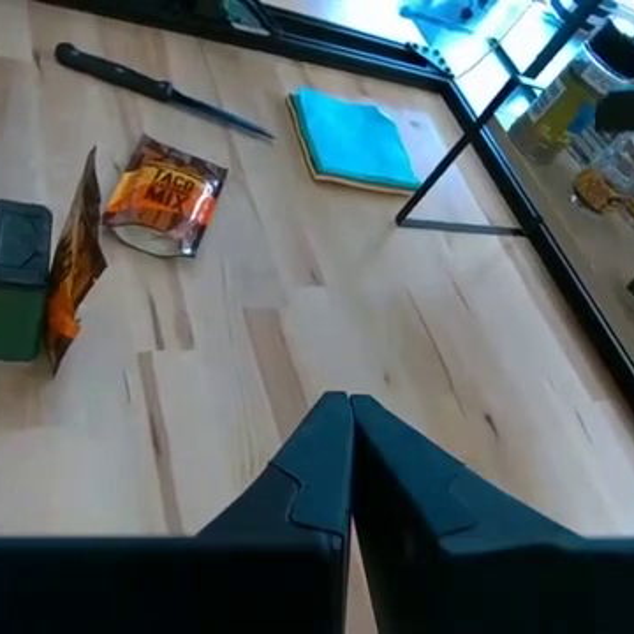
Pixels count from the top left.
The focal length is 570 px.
[INFO] true width of the packet @ (169, 185): 3.0 inches
[INFO] the packet @ (169, 185) camera depth: 18.5 inches
